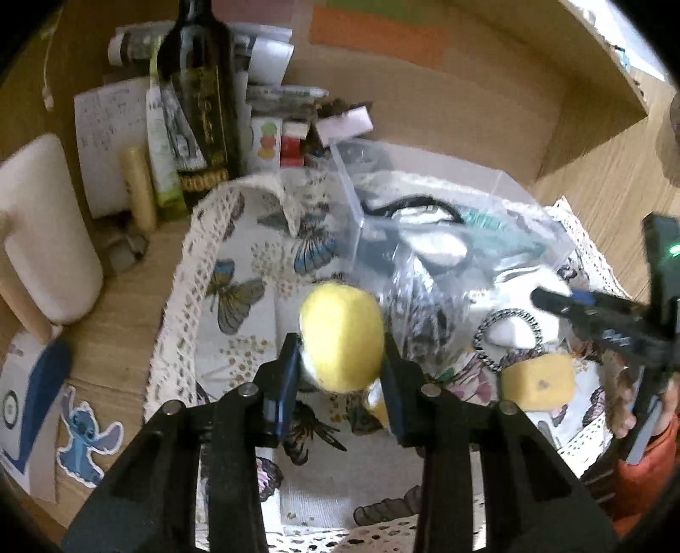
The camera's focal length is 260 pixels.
How much farther than the butterfly cloth at (241, 297) is the spot at pixel (557, 215) from the camera? In centimeters, please. Digits only.
Answer:
20.8
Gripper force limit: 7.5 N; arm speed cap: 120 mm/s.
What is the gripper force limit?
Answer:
The gripper force limit is 7.5 N.
Please report the distance between the lens and the round yellow soft ball at (341, 336). In centimeters, please. Digits only.
Answer:
9.4
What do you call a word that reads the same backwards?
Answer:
A palindrome
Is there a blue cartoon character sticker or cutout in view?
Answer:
Yes, a blue cartoon character is at the lower left.
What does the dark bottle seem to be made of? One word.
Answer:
Glass
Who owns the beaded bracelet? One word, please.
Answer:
Unknown
what is distance of the spot at pixel (276, 158) to the camera
In centimeters, please. Digits only.
Answer:
27.8
